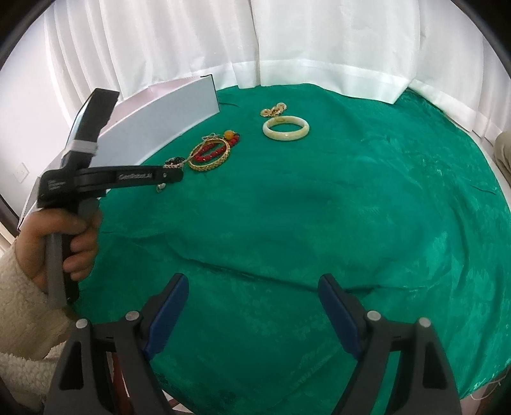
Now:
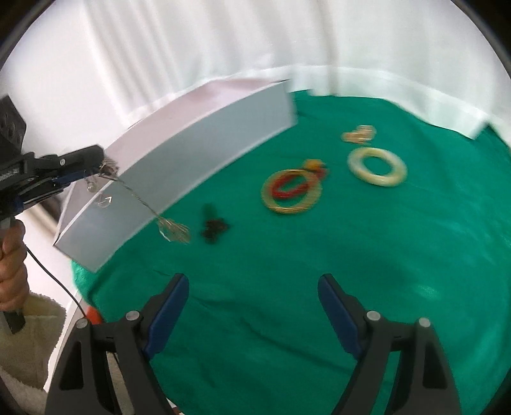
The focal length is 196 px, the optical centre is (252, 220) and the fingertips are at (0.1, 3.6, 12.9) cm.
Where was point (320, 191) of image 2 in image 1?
[229, 150]
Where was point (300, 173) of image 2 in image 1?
[218, 141]
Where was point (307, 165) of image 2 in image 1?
[224, 136]
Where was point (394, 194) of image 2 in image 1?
[302, 144]
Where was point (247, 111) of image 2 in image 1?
[176, 102]
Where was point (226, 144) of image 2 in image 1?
[159, 132]
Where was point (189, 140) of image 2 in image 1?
[126, 132]
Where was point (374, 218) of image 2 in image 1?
[280, 162]
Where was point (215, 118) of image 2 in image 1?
[147, 112]
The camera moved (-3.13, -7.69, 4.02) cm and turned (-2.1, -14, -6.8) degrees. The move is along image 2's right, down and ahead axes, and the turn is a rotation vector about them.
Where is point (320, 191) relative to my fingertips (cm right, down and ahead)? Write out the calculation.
Match in image 1: (229, 150)
Lens distortion: small
Corrected for the turn = (229, 150) rotated by (2.1, 14, 6.8) degrees = (286, 142)
Shift in y = 142 - 191 = -49 px
Pixels from centre = 142 - 220 = -78 px
Depth = (focal length * move down - pixels from centre * move ahead) / shift = (196 * (-7.69) - (-78) * 4.02) / (-49) = (-1507.24 - (-313.56)) / (-49) = -1193.68 / (-49) = 24.4 cm
Right of the camera: about 8.9 cm
Down from the camera: about -3.8 cm
Offset = (right, down, depth) - fingertips = (8.9, -3.8, 24.4) - (0.1, 3.6, 12.9) = (8.8, -7.4, 11.5) cm
Between the fingers? no
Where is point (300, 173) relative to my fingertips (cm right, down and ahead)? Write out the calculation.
Match in image 1: (218, 141)
Lens distortion: too large to triangulate
Estimated depth: about 25.2 cm
Right of the camera: about 6.4 cm
Down from the camera: about -6.3 cm
Offset = (right, down, depth) - fingertips = (6.4, -6.3, 25.2) - (0.1, 3.6, 12.9) = (6.3, -9.9, 12.3) cm
Between the fingers? no
